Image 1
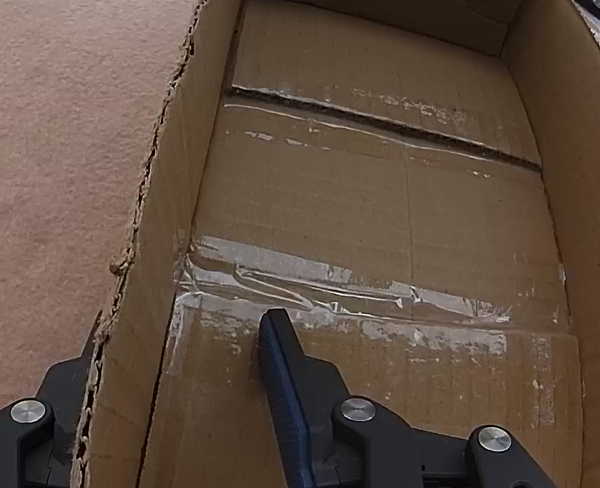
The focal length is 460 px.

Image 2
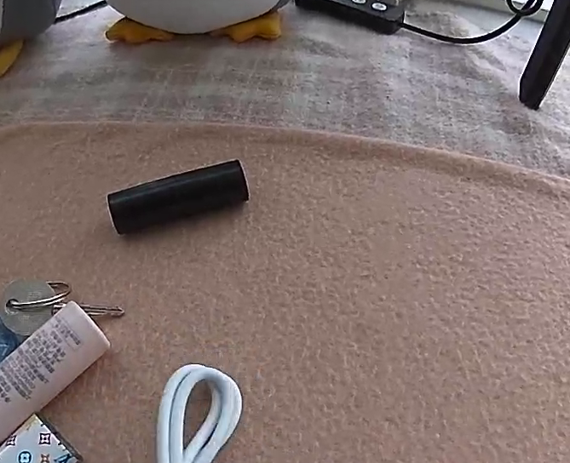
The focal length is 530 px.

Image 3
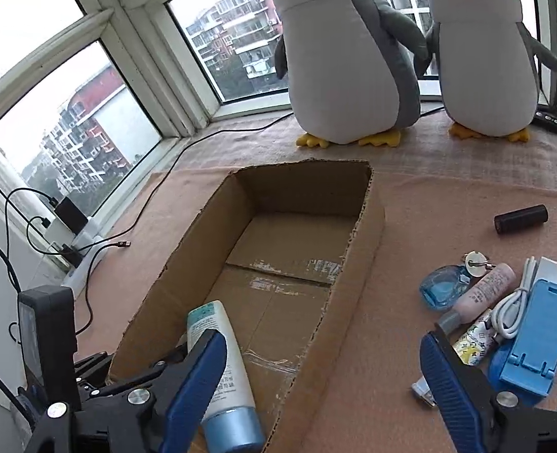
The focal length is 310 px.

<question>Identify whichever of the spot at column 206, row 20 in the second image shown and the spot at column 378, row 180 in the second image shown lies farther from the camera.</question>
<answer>The spot at column 206, row 20 in the second image shown.</answer>
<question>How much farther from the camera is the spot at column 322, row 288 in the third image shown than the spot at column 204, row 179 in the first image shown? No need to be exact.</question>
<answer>11 centimetres.</answer>
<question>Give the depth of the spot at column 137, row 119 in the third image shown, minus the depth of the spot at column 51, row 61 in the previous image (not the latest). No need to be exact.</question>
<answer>34 centimetres.</answer>
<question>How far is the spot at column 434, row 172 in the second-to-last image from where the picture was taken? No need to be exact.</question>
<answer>~22 centimetres.</answer>
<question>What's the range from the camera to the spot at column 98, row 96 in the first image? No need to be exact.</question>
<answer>~17 centimetres.</answer>
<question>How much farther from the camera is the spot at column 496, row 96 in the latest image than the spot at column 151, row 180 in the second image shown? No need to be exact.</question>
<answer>6 centimetres.</answer>
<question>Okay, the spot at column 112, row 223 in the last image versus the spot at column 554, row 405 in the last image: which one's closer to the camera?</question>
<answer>The spot at column 554, row 405 in the last image.</answer>
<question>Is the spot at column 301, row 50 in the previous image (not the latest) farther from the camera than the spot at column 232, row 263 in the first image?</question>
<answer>Yes.</answer>
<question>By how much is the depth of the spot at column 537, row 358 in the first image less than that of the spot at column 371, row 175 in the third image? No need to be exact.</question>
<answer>10 centimetres.</answer>
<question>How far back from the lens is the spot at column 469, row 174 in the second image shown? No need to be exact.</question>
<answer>~22 centimetres.</answer>
